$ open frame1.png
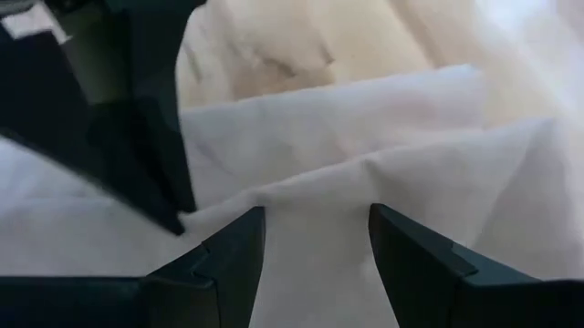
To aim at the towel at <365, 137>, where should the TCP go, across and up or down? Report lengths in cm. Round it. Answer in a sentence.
It needs 2cm right and 2cm up.
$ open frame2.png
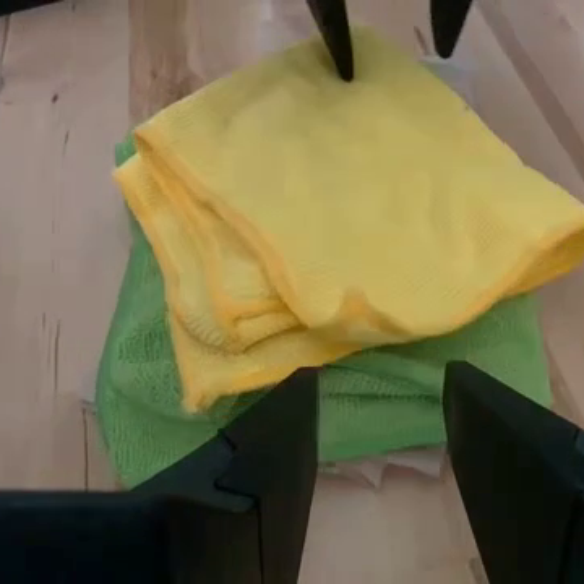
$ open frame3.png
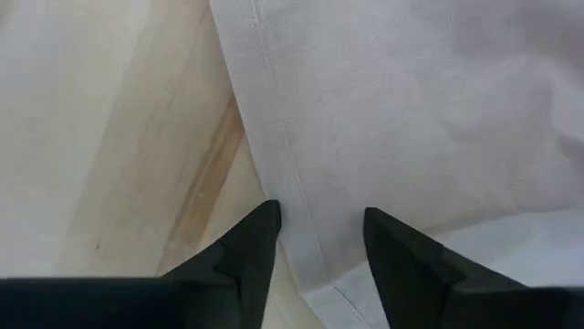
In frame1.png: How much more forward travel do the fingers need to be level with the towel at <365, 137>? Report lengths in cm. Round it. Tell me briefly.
3cm along the approach axis.
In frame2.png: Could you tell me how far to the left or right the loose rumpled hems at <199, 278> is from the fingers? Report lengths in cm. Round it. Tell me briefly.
Something like 6cm left.
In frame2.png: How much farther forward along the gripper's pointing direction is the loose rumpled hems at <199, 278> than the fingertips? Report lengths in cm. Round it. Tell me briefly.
Roughly 8cm ahead of the tips.
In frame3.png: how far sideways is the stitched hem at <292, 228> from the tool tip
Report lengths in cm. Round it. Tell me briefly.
Roughly 1cm left for the stitched hem at <292, 228>.
